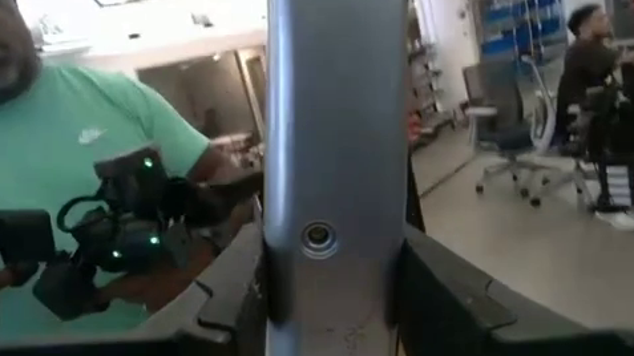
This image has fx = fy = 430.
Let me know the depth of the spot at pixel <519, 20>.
It's roughly 5.18 m from the lens.

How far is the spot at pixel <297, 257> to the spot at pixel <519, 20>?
5.92 m

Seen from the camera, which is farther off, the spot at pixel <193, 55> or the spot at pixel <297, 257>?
The spot at pixel <193, 55> is deeper.

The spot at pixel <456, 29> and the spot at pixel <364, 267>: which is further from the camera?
It would be the spot at pixel <456, 29>.

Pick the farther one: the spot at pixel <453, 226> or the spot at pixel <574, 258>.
The spot at pixel <453, 226>, it's more distant.

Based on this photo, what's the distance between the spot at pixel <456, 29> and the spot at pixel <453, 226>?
It's about 2.92 m.

